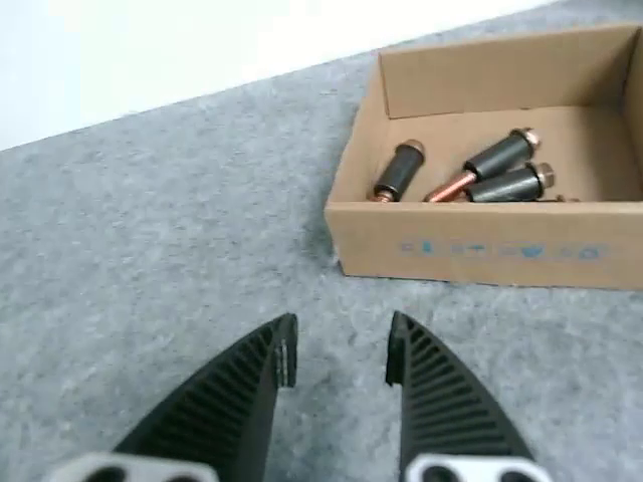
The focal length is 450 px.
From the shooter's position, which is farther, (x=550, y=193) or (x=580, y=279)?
(x=550, y=193)

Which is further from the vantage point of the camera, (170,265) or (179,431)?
(170,265)

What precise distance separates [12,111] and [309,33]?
293 millimetres

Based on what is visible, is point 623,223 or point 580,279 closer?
point 623,223

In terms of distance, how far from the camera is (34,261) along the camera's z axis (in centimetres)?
31.7

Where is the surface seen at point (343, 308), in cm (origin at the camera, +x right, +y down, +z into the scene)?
(0.5, 3.4, 22.8)

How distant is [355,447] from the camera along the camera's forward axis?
18.1cm

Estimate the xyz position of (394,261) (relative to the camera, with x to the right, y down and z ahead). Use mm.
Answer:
(30, 10, 222)

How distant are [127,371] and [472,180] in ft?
0.69

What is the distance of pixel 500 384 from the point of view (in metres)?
0.18

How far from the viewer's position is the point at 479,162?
25.0cm

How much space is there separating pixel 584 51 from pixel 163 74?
343 mm

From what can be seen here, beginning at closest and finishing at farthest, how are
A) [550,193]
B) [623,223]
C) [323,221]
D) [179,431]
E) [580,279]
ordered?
1. [179,431]
2. [623,223]
3. [580,279]
4. [550,193]
5. [323,221]

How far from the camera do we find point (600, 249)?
0.18m

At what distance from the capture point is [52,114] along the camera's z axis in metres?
0.44

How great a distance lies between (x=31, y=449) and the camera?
21.5 cm

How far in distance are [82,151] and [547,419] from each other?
420 millimetres

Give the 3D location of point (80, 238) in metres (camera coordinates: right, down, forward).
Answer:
(-0.180, -0.002, 0.323)

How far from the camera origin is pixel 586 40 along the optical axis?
264mm

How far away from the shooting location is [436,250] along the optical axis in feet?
0.68

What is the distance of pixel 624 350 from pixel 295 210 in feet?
0.62

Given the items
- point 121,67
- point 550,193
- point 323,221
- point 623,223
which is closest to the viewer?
point 623,223

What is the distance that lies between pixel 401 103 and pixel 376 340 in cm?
18.0
